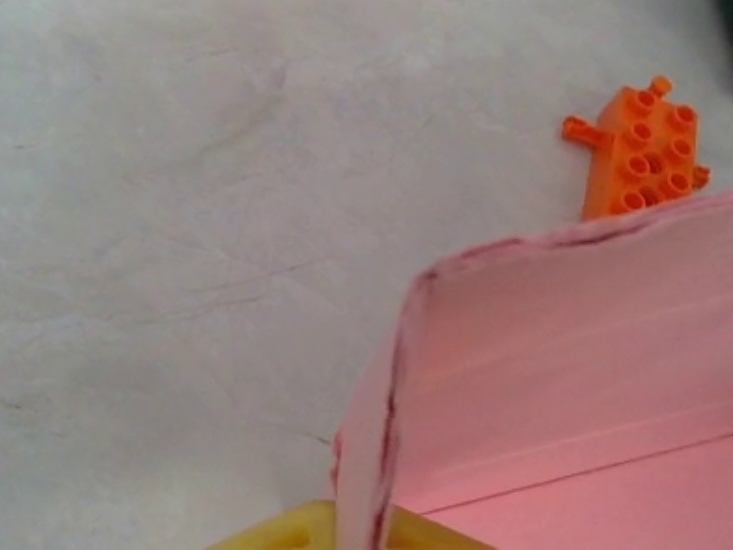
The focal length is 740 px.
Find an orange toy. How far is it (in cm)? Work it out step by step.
Location: (644, 155)
Endpoints: (590, 158), (697, 131)
Size in the image = √((697 − 590)² + (158 − 131)²) = 110 px
Physical size ≈ 4.1 cm
Distance from the camera = focal length × physical size ÷ size in the image = 740 × 4.1 ÷ 110 = 27.6 cm
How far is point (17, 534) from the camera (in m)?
0.190
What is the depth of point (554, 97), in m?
0.294
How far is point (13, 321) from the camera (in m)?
0.213
